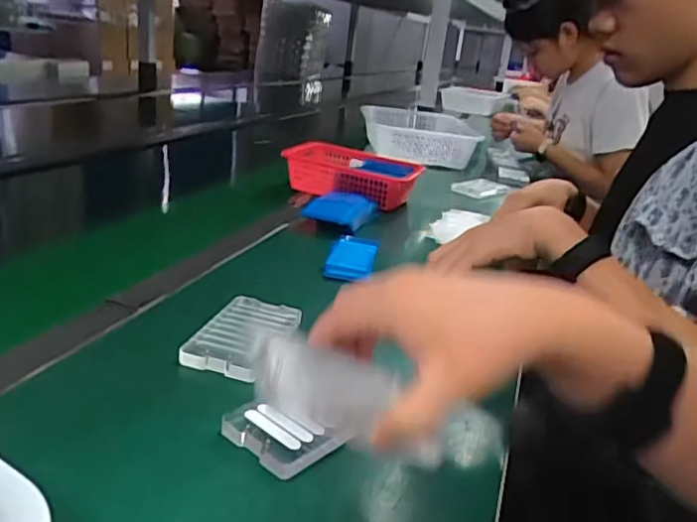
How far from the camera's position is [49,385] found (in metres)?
0.440

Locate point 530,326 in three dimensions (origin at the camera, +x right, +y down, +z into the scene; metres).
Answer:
(0.092, 0.033, 0.309)

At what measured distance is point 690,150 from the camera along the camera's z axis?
0.616 metres

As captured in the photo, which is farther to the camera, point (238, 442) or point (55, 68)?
point (55, 68)

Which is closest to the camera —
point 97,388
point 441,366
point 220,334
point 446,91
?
point 441,366

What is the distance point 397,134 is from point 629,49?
0.744m

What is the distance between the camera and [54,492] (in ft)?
1.189

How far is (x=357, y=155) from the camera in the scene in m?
1.111

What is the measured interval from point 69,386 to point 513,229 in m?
0.400

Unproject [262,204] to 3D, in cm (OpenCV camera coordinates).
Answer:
(-13.2, -8.6, 93.9)

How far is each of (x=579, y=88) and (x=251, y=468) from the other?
1.438 metres

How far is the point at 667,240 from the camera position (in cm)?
60.8

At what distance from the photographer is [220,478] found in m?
0.384

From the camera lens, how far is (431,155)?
145.5 centimetres

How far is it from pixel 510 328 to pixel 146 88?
1.823m

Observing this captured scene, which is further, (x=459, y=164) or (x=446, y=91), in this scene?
(x=446, y=91)

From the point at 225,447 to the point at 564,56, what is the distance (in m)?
1.420

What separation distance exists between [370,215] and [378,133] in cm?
48.8

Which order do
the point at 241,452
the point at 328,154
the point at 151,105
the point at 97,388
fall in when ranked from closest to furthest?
the point at 241,452 → the point at 97,388 → the point at 328,154 → the point at 151,105

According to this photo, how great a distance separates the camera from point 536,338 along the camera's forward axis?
0.308 m

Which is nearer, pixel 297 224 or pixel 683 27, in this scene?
pixel 683 27

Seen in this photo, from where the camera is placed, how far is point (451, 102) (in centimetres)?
273.4

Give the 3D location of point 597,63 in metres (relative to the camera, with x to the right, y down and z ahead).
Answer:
(0.603, -0.480, 1.476)
